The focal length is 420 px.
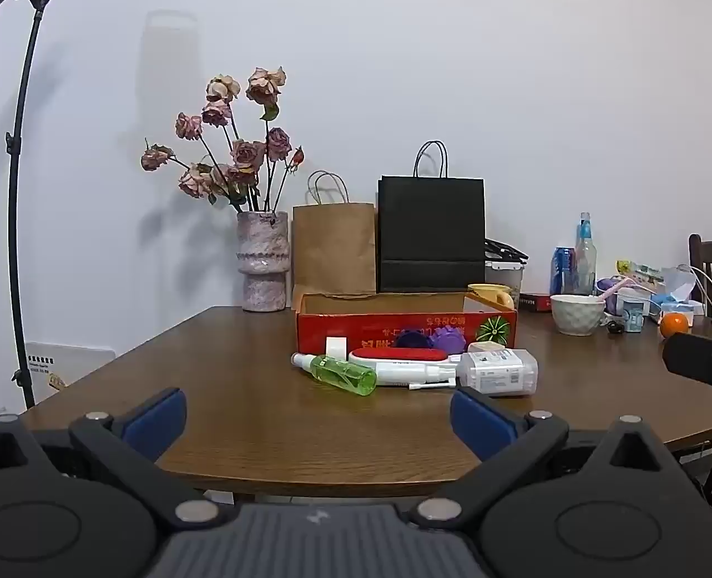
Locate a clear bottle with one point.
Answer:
(500, 371)

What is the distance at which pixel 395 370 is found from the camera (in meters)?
0.481

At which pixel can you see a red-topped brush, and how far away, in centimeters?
(400, 355), 51.2 centimeters

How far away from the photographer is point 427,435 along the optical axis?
0.359 meters

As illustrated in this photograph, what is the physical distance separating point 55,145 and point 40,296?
1.637ft

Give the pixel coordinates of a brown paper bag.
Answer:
[332,249]

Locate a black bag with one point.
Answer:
(430, 236)

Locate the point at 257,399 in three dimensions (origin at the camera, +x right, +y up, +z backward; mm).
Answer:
(-108, -122, -438)

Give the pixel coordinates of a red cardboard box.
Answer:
(403, 322)

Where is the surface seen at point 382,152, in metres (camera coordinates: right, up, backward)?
(0.073, 0.354, -1.040)

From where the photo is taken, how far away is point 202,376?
1.650 ft

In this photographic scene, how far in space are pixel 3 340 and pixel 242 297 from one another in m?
0.959

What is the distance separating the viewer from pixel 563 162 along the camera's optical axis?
3.435 feet

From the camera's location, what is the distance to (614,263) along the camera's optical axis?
1.085 metres

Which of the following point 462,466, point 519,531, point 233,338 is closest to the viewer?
point 519,531

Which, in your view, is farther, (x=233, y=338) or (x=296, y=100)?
(x=296, y=100)

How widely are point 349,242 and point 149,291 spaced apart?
22.97 inches

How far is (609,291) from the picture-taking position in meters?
0.737

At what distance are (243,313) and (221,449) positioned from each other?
25.99 inches

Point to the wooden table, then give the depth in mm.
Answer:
[221, 363], 560 mm

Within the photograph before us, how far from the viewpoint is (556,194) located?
105.9cm

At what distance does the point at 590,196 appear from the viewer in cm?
105.9

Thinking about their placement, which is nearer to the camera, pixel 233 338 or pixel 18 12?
pixel 233 338
